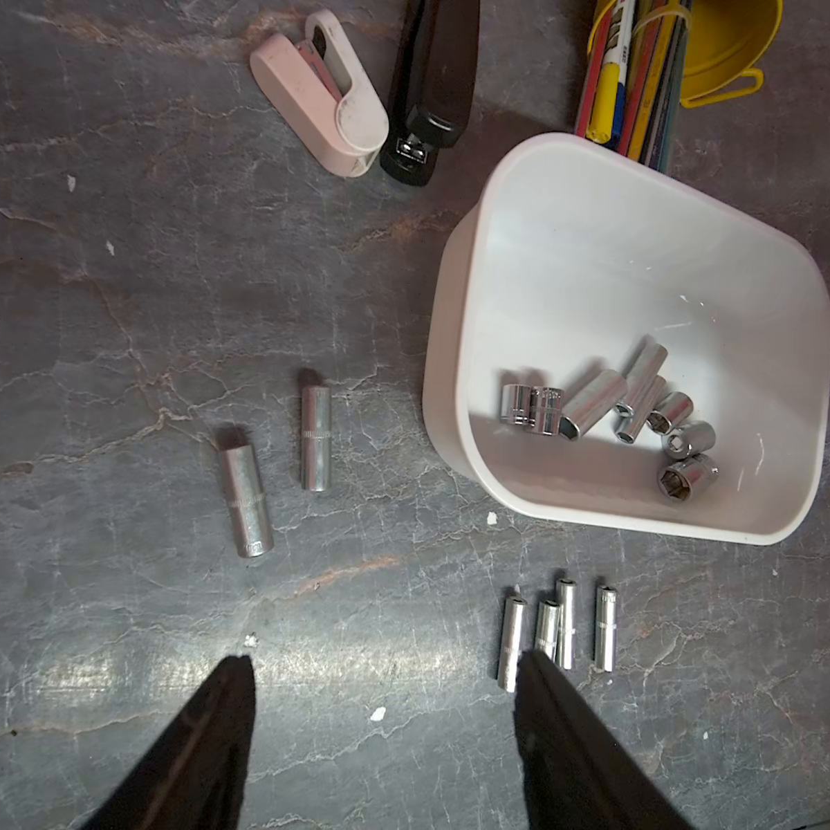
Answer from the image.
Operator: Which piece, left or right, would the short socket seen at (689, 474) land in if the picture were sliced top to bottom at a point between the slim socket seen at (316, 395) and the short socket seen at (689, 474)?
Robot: Right.
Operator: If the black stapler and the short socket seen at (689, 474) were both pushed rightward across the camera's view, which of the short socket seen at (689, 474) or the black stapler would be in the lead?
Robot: The short socket.
